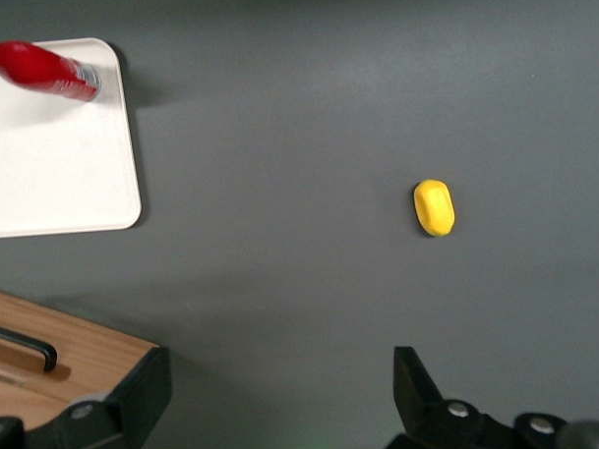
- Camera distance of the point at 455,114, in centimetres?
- Close to 53.0 centimetres.
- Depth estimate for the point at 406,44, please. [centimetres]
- I'd say 51.5 centimetres.
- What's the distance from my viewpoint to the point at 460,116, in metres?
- Looks like 0.530 metres.
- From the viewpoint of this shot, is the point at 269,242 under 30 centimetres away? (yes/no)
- No
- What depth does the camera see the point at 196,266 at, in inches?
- It's about 22.6 inches away.
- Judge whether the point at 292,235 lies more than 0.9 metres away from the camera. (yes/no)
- No
